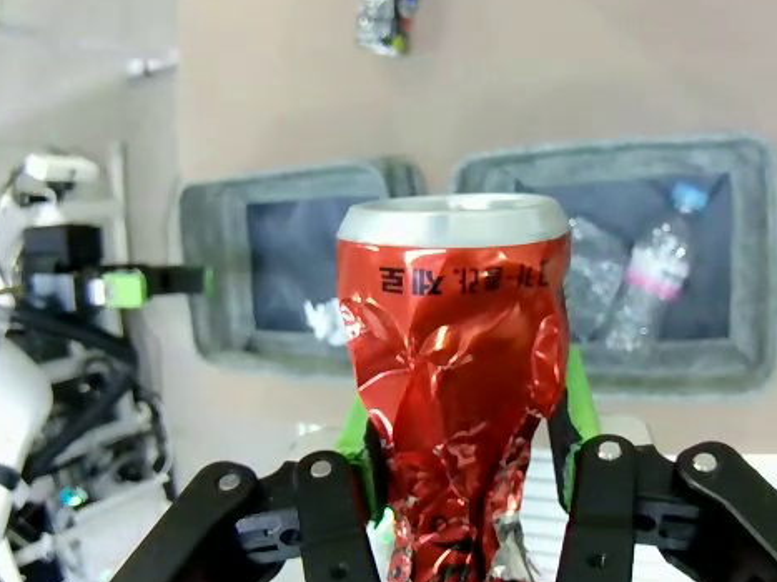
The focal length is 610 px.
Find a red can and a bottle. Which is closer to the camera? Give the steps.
Red can: at (450, 291), depth ≈ 11.1 cm
Bottle: at (661, 260), depth ≈ 50.4 cm
Comparison: 11.1 < 50.4
Closer to the camera: red can
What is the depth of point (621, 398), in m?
0.503
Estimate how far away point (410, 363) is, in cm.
11.4
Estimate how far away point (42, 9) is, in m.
2.366
